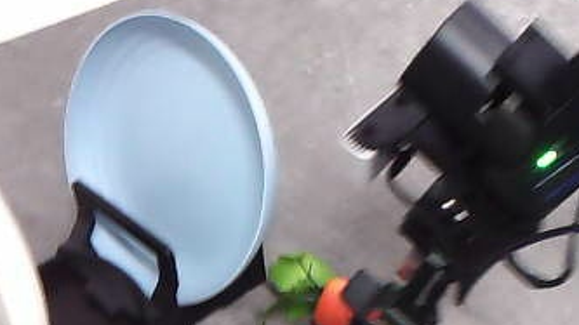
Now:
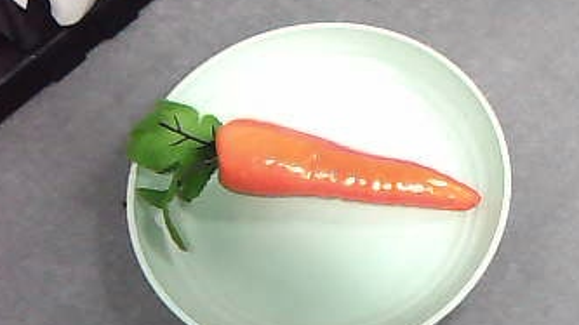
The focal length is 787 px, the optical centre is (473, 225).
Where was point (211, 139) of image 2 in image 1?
out of view
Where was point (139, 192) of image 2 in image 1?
out of view
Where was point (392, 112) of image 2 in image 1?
out of view
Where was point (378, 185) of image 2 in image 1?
out of view
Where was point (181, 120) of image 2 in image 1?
out of view
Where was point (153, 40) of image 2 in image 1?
out of view
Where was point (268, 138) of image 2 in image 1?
out of view
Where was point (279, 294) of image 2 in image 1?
out of view
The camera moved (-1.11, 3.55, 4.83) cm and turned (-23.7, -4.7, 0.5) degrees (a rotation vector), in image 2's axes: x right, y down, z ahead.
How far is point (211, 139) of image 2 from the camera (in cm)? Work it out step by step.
Match in image 1: out of view, so can't triangulate
Depth by eye ≈ 41.8 cm
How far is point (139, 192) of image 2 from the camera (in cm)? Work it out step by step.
Match in image 1: out of view, so can't triangulate
Depth by eye ≈ 41.9 cm
